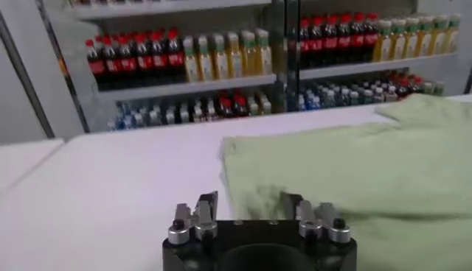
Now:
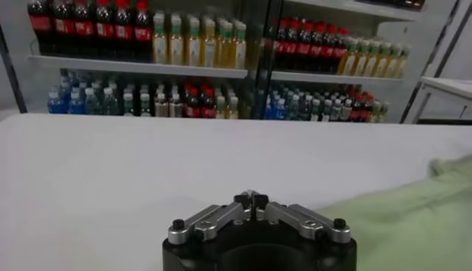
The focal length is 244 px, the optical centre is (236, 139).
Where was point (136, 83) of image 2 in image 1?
[176, 104]
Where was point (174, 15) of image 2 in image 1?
[200, 37]
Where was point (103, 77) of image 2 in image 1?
[149, 103]
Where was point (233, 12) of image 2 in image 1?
[256, 22]
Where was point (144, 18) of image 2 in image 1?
[175, 45]
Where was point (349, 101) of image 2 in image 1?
[392, 87]
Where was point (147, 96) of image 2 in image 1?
[186, 113]
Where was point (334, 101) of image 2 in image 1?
[375, 90]
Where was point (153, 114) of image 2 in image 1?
hidden
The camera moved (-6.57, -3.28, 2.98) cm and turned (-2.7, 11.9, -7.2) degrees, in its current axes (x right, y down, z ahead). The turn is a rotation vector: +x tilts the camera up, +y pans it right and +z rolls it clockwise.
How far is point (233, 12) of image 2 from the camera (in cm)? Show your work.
In image 1: (256, 22)
Lens distortion: small
Corrected for the turn = (256, 22) rotated by (2.7, -11.9, 7.2) degrees = (221, 8)
Disparity in x = 221 − 233 = -12 px
Pixels from centre = 221 − 236 = -15 px
Depth = (focal length × move right − pixels from centre × move ahead) ÷ disparity = (244 × (-6.57) − (-15) × 2.98) ÷ (-12) = (-1603.08 − (-44.7)) ÷ (-12) = -1558.38 ÷ (-12) = 129.9 cm
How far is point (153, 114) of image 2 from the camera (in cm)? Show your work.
In image 1: hidden, so can't triangulate
Depth by eye ≈ 118.9 cm
